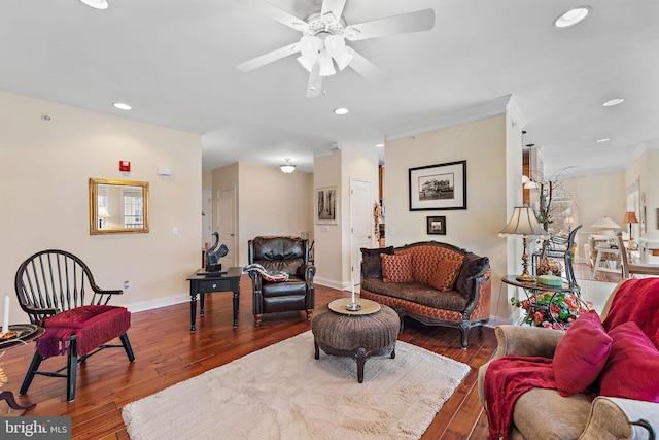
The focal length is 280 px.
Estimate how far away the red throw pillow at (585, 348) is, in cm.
124.2
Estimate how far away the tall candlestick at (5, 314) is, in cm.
169.0
